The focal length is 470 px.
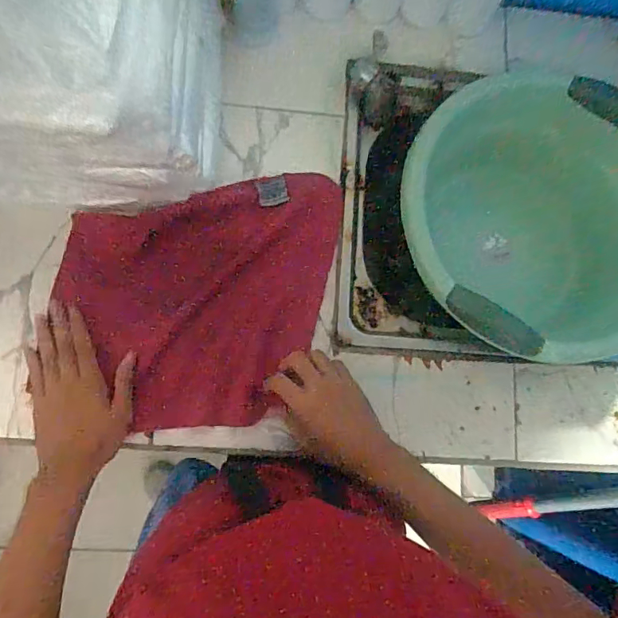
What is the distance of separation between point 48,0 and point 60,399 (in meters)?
0.348

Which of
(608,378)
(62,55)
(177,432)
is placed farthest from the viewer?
(608,378)

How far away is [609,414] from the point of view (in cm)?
53.9

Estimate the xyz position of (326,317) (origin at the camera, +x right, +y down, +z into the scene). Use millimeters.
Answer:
(20, 9, 532)

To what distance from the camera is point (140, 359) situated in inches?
19.49

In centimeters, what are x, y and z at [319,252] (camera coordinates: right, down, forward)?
(1.2, -6.5, 54.7)

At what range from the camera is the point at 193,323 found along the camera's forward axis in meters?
0.515

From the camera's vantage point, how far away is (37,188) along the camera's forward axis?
468 millimetres

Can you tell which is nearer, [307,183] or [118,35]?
[118,35]

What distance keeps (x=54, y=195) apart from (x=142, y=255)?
4.05 inches

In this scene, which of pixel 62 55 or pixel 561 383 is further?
pixel 561 383

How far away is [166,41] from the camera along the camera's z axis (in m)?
0.397

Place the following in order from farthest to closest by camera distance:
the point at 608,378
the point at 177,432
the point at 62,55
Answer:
the point at 608,378 > the point at 177,432 > the point at 62,55

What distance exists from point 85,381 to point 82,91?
10.88 inches

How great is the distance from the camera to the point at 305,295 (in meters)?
0.536

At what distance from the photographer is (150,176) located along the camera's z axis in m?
0.465

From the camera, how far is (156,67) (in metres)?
0.388

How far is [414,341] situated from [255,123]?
0.319 m

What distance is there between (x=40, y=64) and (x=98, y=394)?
0.298 meters

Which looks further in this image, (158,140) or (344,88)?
(344,88)

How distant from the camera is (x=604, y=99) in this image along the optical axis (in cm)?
59.1

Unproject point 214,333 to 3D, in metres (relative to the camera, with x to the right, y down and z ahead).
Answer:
(-0.104, 0.027, 0.518)

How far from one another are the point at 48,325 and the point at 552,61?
67.2 cm
